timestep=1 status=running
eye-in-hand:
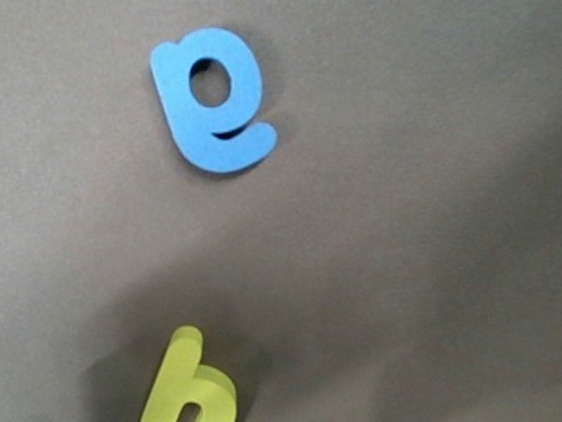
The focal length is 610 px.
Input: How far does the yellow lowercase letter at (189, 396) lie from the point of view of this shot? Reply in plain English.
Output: The yellow lowercase letter at (189, 396) has a depth from the camera of 15.4 centimeters.
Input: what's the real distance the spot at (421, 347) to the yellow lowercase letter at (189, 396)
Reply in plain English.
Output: The actual distance between the spot at (421, 347) and the yellow lowercase letter at (189, 396) is close to 6.2 centimeters.
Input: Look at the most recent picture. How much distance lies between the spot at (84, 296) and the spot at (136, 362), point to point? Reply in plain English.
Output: The distance separating the spot at (84, 296) and the spot at (136, 362) is roughly 2.3 centimeters.
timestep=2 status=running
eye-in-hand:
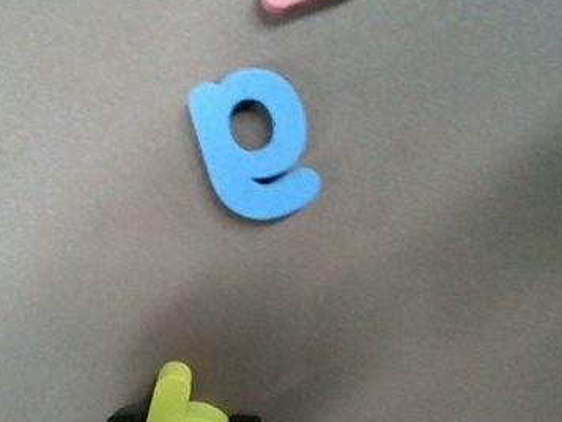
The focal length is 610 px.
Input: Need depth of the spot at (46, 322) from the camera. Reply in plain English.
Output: Along the camera's viewing axis, the spot at (46, 322) is 14.4 centimeters out.
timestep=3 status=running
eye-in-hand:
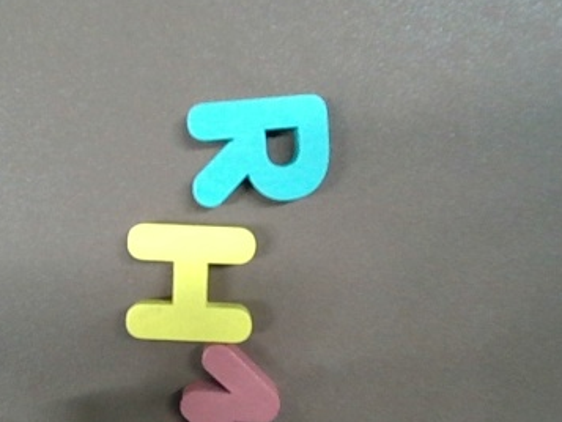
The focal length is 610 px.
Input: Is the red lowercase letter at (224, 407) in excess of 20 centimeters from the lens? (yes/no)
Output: No.
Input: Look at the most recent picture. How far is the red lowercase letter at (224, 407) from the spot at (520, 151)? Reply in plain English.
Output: Straight-line distance, the red lowercase letter at (224, 407) to the spot at (520, 151): 10.0 centimeters.
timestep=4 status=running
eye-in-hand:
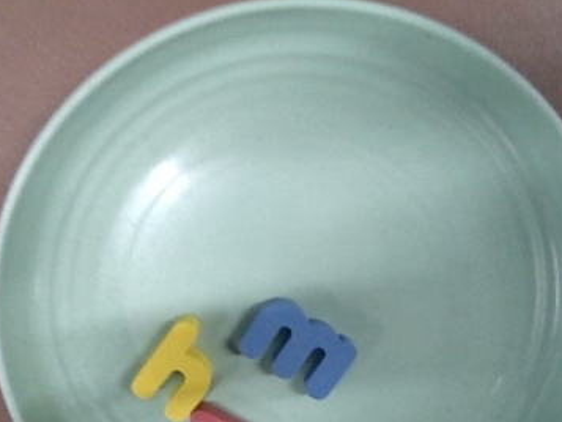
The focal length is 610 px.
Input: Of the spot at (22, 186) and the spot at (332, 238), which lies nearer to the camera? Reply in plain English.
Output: Comparing how far the spot at (22, 186) and the spot at (332, 238) are from the camera, the nearer is the spot at (22, 186).
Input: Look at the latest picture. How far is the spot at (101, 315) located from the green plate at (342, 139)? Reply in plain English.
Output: The real-world distance between the spot at (101, 315) and the green plate at (342, 139) is approximately 10.3 centimeters.
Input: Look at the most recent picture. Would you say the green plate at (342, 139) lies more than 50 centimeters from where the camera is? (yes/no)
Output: No.
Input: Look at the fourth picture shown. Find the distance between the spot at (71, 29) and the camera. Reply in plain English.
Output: The estimated depth of the spot at (71, 29) from the camera is 20.2 centimeters.
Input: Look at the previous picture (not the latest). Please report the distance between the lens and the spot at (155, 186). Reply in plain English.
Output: The photo places the spot at (155, 186) at a depth of 15.6 centimeters.
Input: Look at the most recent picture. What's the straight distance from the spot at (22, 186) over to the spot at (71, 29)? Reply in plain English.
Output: The distance separating the spot at (22, 186) and the spot at (71, 29) is roughly 5.8 centimeters.
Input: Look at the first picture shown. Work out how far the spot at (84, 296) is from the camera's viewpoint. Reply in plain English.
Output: The distance between the camera and the spot at (84, 296) comes out to 15.5 centimeters.
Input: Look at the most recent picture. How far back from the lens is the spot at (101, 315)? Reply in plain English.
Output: From where the picture was taken, the spot at (101, 315) is about 20.9 centimeters away.
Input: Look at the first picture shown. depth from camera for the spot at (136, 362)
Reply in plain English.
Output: The distance between the camera and the spot at (136, 362) comes out to 15.9 centimeters.
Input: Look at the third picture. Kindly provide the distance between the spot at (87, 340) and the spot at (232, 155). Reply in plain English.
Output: The direct distance between the spot at (87, 340) and the spot at (232, 155) works out to 6.3 centimeters.
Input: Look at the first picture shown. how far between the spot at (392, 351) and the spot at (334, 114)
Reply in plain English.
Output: The spot at (334, 114) lies at a distance from the spot at (392, 351) of about 6.4 centimeters.
